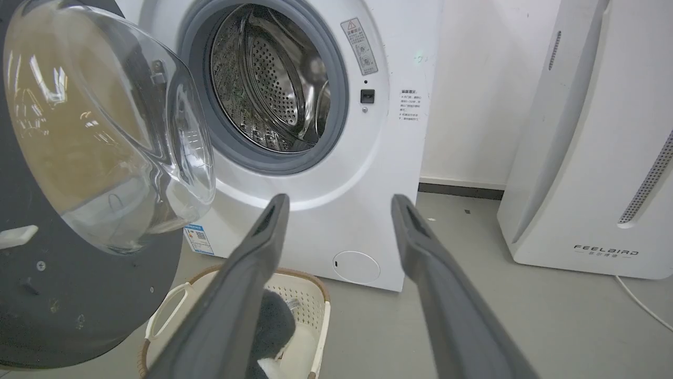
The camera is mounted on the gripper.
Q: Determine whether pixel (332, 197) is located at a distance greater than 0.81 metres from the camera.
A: No
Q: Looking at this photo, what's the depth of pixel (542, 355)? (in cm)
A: 50.8
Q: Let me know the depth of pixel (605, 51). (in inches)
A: 16.1
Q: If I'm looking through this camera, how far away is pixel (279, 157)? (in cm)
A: 54.0
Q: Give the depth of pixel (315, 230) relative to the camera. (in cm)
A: 57.9
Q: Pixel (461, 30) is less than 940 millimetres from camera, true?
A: Yes
